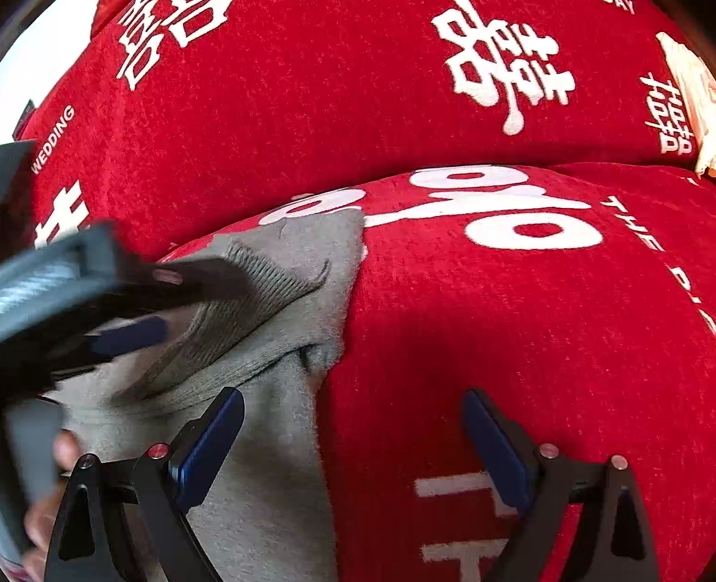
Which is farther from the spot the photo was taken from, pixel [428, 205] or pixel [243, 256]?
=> pixel [428, 205]
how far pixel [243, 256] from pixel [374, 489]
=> 12.4 cm
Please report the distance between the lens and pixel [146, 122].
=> 27.9 cm
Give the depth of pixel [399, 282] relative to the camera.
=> 18.7 cm
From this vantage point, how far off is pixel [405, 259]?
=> 20.4 cm
